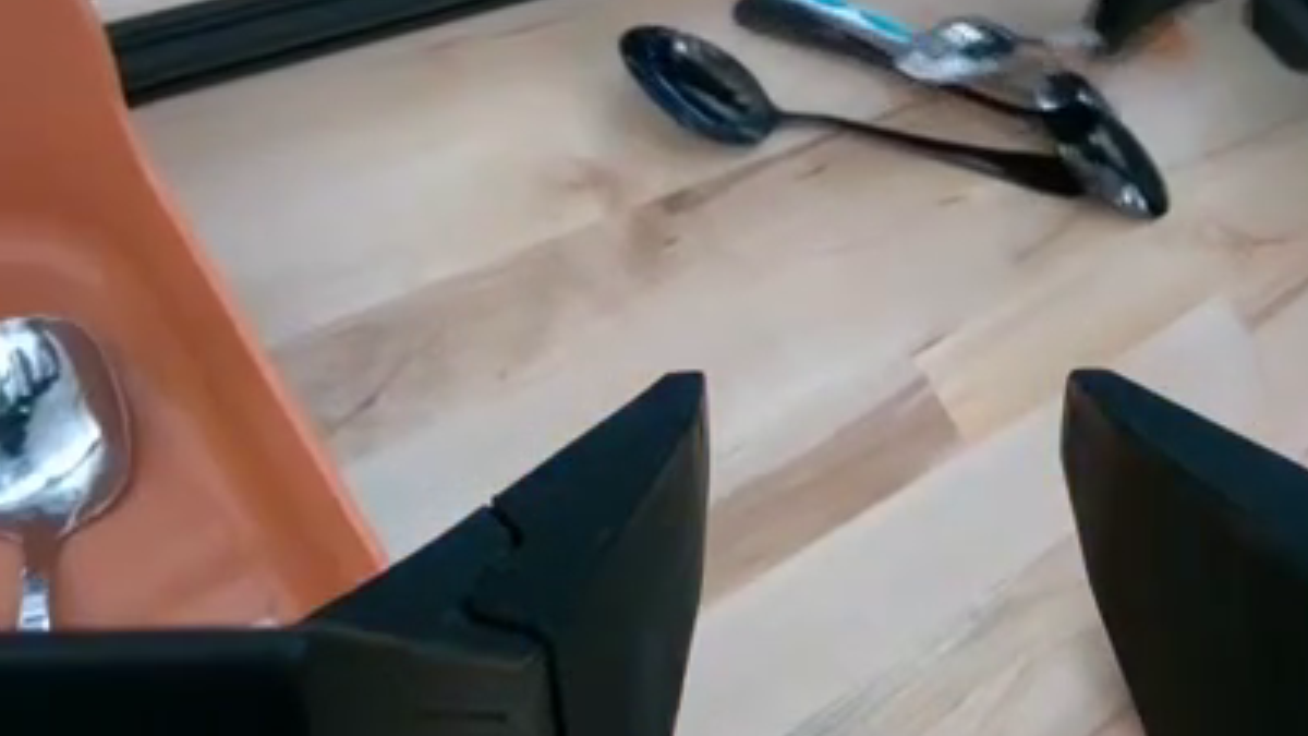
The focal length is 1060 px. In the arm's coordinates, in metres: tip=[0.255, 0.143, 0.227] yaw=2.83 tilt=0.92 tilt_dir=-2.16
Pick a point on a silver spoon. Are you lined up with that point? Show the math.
Silver spoon: at (31, 439)
Where the gripper would land if lowered vertically: (554, 694)
Error right in the image: about -0.147 m
Error up in the image: about 0.057 m
Image right, in the arm's axes = (cos(yaw), sin(yaw)) = (cos(2.83), sin(2.83)) = (-0.952, 0.307)
Image up, in the arm's axes = (-sin(yaw), cos(yaw)) = (-0.307, -0.952)
Move = error right * image right + error up * image up = -0.147 * (-0.952, 0.307) + 0.057 * (-0.307, -0.952) = (0.122, -0.099) m
New position = tip + move = (0.255, 0.143) + (0.122, -0.099) = (0.377, 0.044) m
Distance to move = sqrt(0.122^2 + (-0.099)^2) = 0.157 m
Lined up (within 0.02 m)? 0.157 >= 0.02, so no
